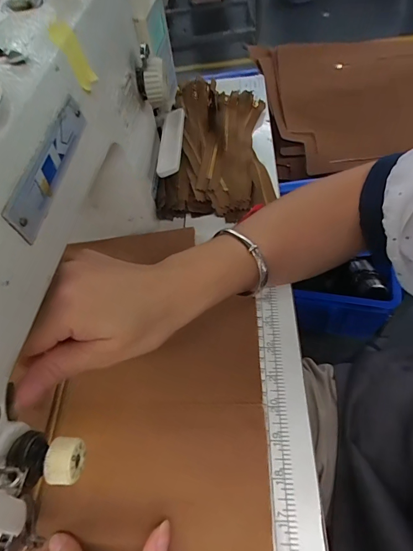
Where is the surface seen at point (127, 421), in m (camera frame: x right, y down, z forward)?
(-0.063, 0.115, 0.295)

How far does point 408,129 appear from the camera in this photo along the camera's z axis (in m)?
0.820

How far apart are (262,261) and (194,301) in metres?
0.064

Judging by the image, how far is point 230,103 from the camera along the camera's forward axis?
49.4 cm

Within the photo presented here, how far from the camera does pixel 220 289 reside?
27.3 centimetres

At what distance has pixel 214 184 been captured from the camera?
0.424 m

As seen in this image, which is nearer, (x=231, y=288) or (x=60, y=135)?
(x=60, y=135)

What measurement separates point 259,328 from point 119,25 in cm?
29.8

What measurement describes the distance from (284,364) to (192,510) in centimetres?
13.0

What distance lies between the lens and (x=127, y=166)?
13.20 inches

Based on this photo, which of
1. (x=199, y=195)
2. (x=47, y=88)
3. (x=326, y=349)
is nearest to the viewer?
(x=47, y=88)

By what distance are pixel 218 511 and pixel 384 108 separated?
2.495 ft

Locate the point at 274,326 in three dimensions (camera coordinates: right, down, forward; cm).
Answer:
(6.3, 4.7, 34.1)

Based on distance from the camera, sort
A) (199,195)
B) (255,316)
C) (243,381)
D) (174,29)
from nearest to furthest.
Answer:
(243,381)
(255,316)
(199,195)
(174,29)

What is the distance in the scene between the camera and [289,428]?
28.9cm

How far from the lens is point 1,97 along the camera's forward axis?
0.598ft

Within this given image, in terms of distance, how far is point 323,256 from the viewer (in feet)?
1.085

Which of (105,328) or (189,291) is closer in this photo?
(105,328)

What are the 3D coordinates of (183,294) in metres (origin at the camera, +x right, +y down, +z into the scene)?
(-0.016, 0.014, 0.261)

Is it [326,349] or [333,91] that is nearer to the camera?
[333,91]

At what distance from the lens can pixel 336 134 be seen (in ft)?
2.588

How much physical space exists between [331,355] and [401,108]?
65.1cm

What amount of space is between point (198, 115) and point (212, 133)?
0.099 feet
